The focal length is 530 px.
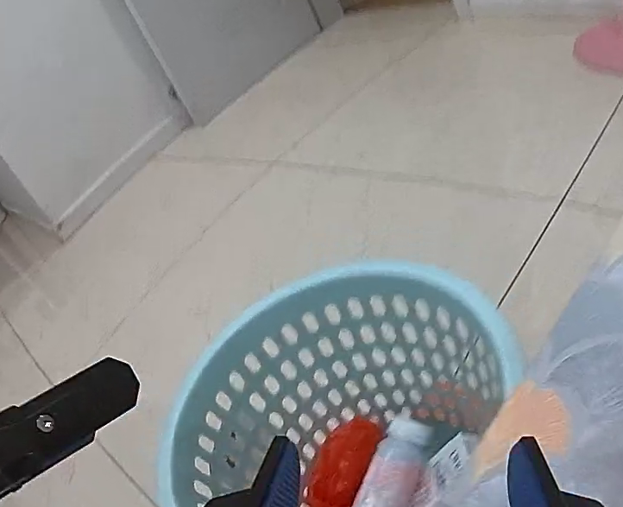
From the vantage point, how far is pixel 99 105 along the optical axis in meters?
1.768

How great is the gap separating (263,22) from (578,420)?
2153 millimetres

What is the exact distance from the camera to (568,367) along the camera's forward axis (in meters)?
0.212

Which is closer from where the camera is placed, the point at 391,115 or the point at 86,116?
the point at 391,115

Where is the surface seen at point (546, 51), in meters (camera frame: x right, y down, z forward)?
(0.630, -0.591, 1.322)

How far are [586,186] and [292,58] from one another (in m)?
1.567

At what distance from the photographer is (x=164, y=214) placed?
1514 mm

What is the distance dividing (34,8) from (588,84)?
171.0 cm

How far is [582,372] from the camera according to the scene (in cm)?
20.6

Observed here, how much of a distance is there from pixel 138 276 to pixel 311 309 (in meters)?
0.974

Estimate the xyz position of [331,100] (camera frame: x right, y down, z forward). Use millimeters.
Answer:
(51, -473, 1605)

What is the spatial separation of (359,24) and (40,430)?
228.7cm

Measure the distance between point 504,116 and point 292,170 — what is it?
53.8 centimetres

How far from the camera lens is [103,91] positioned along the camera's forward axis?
5.771 feet

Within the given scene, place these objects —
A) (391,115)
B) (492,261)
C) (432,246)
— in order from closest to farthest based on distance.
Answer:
(492,261)
(432,246)
(391,115)

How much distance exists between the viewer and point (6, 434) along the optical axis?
0.119 m

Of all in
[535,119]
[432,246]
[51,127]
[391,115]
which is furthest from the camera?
[51,127]

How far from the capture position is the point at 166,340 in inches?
41.91

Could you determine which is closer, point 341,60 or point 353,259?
point 353,259

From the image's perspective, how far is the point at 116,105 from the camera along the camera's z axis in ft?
5.934

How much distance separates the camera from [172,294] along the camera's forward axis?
3.863 ft

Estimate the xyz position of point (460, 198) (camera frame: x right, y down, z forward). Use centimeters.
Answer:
(28.0, -10.9, 98.7)

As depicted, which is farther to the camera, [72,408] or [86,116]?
[86,116]
